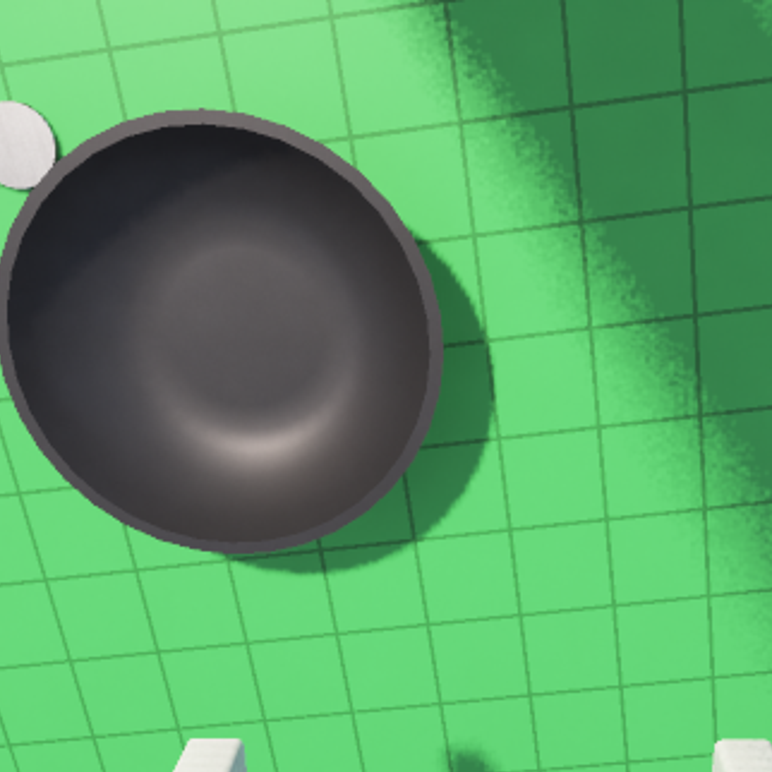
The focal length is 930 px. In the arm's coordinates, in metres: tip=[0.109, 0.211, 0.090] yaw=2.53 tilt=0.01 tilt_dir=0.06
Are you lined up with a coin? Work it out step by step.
Coin: pixel (15, 145)
Spot straight below the gripper: (481, 541)
Offset right in the picture ~ -0.109 m
Offset up in the picture ~ 0.101 m
Picture right, in the arm's axes = (cos(yaw), sin(yaw)) = (cos(2.53), sin(2.53)) = (-0.819, 0.574)
Picture up, in the arm's axes = (-sin(yaw), cos(yaw)) = (-0.574, -0.819)
Move = offset right * picture right + offset up * picture up = -0.109 * (-0.819, 0.574) + 0.101 * (-0.574, -0.819) = (0.031, -0.145) m
Goal = tip + move = (0.109, 0.211) + (0.031, -0.145) = (0.140, 0.066) m
Length of the move = sqrt(0.031**2 + (-0.145)**2) = 0.148 m
Lined up (within 0.02 m)? 0.148 >= 0.02, so no
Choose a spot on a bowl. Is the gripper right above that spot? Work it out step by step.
Bowl: pixel (219, 332)
Spot straight below the gripper: (481, 541)
Offset right in the picture ~ -0.065 m
Offset up in the picture ~ 0.057 m
Picture right, in the arm's axes = (cos(yaw), sin(yaw)) = (cos(2.53), sin(2.53)) = (-0.819, 0.574)
Picture up, in the arm's axes = (-sin(yaw), cos(yaw)) = (-0.574, -0.819)
Move = offset right * picture right + offset up * picture up = -0.065 * (-0.819, 0.574) + 0.057 * (-0.574, -0.819) = (0.021, -0.084) m
Goal = tip + move = (0.109, 0.211) + (0.021, -0.084) = (0.130, 0.127) m
Length of the move = sqrt(0.021**2 + (-0.084)**2) = 0.087 m
Lined up (within 0.02 m)? 0.087 >= 0.02, so no
